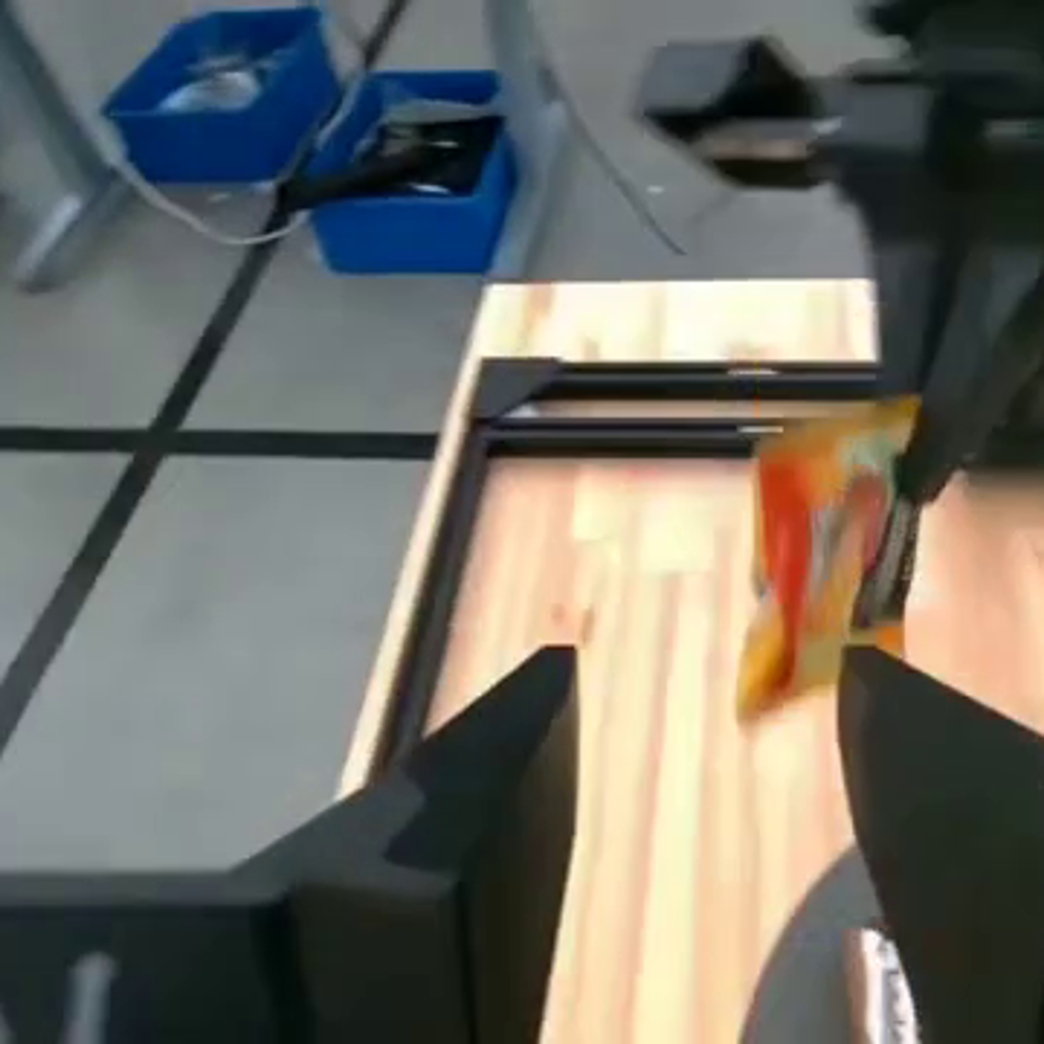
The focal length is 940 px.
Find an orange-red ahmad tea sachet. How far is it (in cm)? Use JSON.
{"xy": [830, 598], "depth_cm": 19.5}
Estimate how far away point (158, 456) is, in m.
1.89
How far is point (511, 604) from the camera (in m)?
0.58
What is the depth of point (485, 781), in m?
0.07
